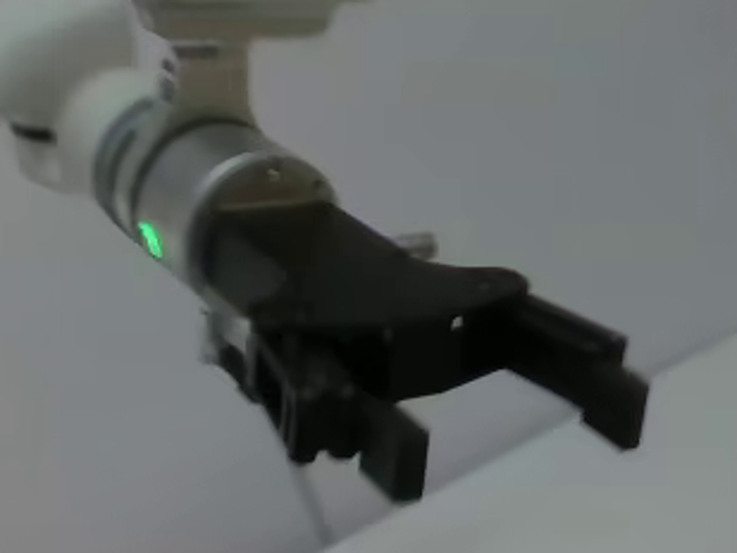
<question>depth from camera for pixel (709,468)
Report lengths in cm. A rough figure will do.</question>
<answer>75 cm</answer>
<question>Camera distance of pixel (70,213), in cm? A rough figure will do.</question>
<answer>87 cm</answer>
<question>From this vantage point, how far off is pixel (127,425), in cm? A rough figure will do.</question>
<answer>89 cm</answer>
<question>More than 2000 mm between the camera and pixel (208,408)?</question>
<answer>no</answer>
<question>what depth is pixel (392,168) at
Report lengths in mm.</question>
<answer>912 mm</answer>
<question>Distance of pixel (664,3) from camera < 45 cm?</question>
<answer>no</answer>
